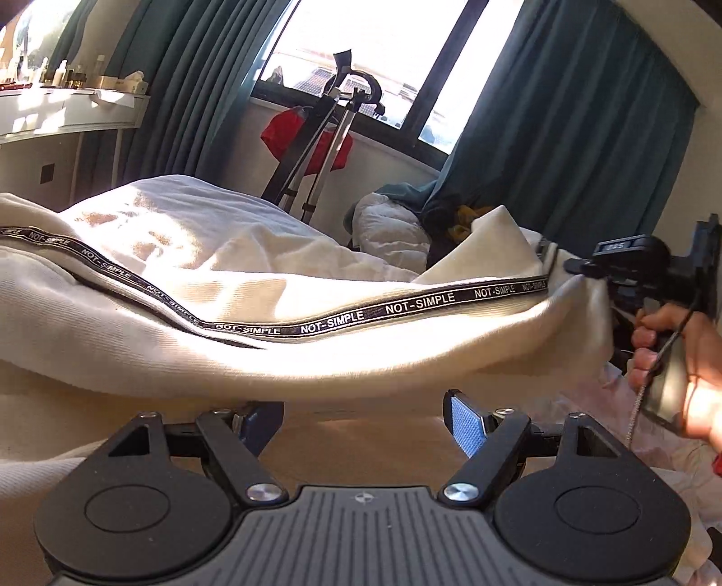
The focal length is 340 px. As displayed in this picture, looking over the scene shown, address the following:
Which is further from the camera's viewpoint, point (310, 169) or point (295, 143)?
point (310, 169)

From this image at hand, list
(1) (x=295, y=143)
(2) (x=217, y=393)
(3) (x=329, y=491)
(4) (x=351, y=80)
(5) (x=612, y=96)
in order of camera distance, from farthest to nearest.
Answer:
(5) (x=612, y=96) > (4) (x=351, y=80) > (1) (x=295, y=143) > (2) (x=217, y=393) > (3) (x=329, y=491)

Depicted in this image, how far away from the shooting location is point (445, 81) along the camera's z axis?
135.4 centimetres

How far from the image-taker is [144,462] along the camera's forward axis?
0.06m

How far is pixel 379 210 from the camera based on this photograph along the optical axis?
3.839 ft

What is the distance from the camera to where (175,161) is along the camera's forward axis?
125.0cm

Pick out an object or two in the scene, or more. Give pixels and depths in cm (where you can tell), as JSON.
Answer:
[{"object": "folded black stand", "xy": [306, 141], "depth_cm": 72.5}, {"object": "white dresser", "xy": [68, 113]}, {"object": "cream garment", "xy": [253, 325]}]

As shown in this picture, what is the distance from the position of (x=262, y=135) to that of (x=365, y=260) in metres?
1.00

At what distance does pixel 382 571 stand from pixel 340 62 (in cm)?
132.8

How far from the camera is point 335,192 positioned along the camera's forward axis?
1.45m

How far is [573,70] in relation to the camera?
43.71 inches

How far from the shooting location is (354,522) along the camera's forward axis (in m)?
0.05

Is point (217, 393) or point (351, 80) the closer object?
point (217, 393)

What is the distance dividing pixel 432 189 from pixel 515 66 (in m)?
0.76

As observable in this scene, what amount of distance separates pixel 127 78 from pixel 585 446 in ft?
5.70

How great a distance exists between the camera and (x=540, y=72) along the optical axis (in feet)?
3.65

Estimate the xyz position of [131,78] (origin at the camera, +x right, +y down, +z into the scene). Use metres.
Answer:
(-1.014, -1.029, 0.905)

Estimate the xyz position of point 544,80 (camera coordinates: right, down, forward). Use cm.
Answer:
(86.0, -113.0, 114.7)
